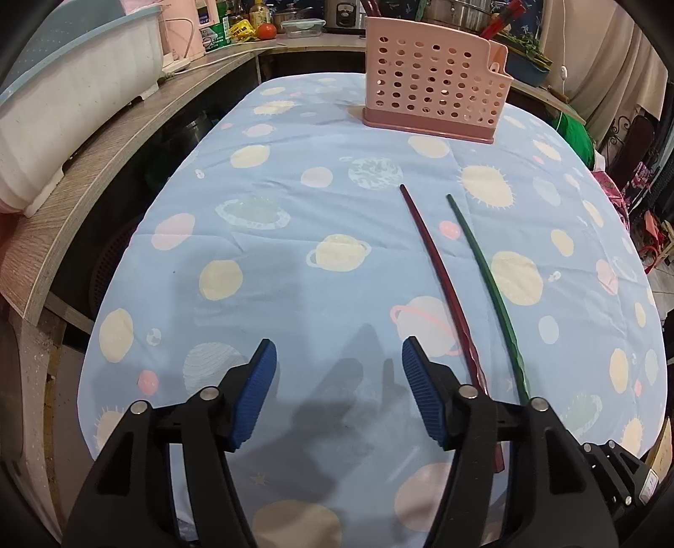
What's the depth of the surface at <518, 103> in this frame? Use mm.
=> About 603 millimeters.
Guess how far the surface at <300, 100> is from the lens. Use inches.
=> About 13.4 inches.
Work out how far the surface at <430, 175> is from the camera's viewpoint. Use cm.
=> About 23.5 centimeters.
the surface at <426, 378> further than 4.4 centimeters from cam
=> Yes.
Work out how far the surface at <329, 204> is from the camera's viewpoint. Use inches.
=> About 8.4 inches.
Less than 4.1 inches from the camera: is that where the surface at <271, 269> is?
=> No.
